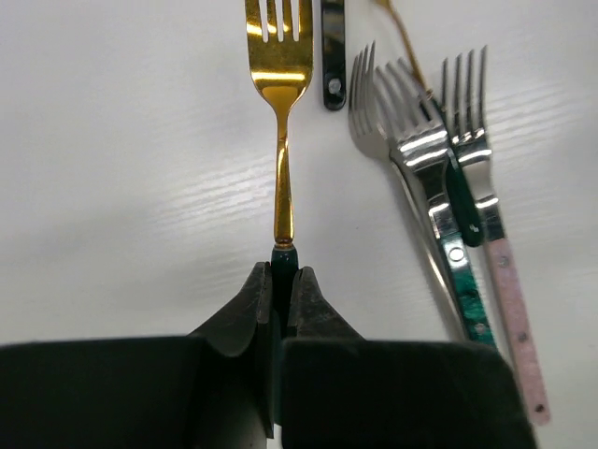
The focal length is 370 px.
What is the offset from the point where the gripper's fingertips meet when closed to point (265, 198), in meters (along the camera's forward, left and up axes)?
(0.058, 0.014, 0.034)

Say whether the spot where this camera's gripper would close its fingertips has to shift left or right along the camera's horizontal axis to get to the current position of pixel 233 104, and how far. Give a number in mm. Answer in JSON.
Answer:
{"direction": "left", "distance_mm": 32}

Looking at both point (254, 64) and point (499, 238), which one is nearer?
point (254, 64)

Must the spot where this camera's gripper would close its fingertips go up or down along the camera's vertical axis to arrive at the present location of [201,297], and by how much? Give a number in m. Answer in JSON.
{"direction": "down", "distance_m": 0.024}

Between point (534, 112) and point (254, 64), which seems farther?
point (534, 112)

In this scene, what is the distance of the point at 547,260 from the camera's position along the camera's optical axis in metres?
0.208

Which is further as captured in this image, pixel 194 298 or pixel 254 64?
pixel 194 298

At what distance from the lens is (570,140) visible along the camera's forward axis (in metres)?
0.200

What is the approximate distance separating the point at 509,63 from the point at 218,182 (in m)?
0.172

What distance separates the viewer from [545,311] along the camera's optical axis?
0.695 ft

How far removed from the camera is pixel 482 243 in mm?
203

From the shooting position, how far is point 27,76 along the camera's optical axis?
0.662 feet

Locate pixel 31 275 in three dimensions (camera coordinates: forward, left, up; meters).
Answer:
(0.216, 0.162, -0.027)

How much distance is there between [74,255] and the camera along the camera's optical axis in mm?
214

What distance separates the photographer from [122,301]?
0.217 metres

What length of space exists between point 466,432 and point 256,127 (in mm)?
192

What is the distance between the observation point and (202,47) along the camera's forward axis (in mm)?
198

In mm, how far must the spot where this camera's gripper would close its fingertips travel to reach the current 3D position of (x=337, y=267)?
67

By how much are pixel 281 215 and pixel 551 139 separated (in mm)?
164

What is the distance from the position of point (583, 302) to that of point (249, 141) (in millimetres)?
214

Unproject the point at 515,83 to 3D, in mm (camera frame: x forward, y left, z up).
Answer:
(197, -116, 79)

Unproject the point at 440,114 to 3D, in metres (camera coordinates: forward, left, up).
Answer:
(0.194, -0.074, 0.061)

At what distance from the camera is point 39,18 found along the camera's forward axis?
19.8 centimetres

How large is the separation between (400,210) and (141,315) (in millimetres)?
164
